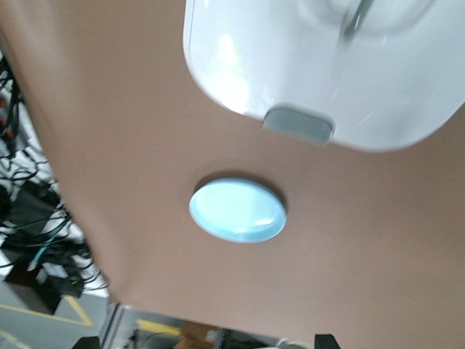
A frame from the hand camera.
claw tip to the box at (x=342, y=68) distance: 23.4 cm
